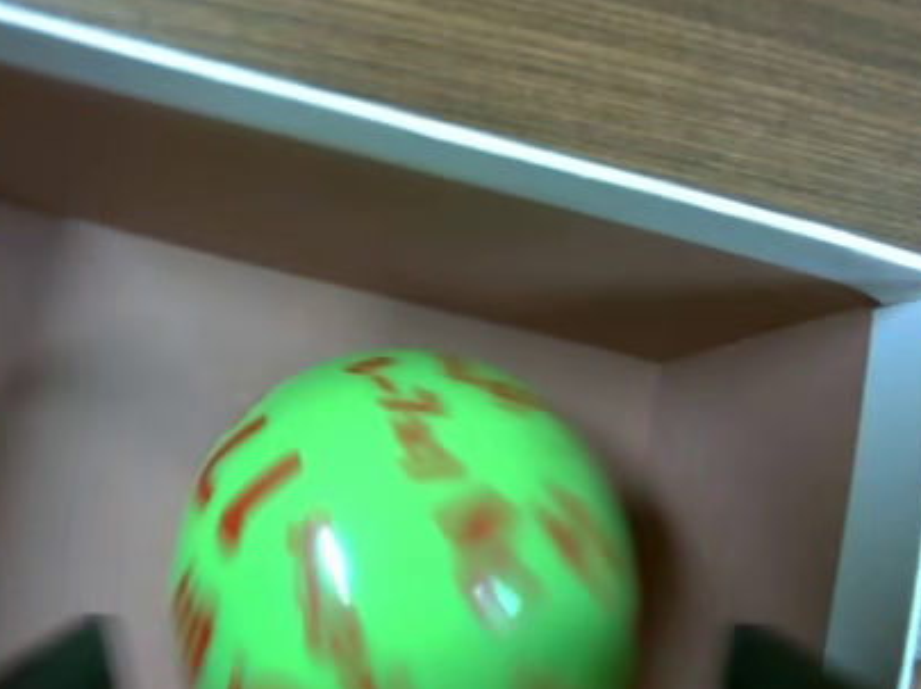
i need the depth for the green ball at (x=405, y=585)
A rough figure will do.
about 10 centimeters
